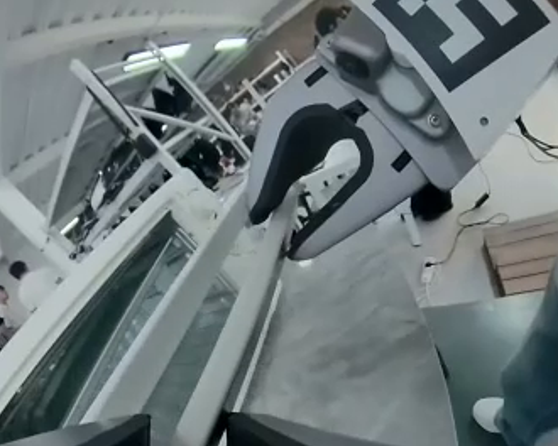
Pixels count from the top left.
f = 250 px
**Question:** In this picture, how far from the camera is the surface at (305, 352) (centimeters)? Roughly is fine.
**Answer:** 32

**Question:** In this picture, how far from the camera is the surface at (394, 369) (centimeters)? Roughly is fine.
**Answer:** 25

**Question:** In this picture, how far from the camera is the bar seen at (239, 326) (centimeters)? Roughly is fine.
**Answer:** 11

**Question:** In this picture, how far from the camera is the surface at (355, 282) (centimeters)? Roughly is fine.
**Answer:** 39

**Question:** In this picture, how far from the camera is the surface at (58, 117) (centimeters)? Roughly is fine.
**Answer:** 238

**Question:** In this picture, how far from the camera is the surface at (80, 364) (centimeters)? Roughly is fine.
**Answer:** 15

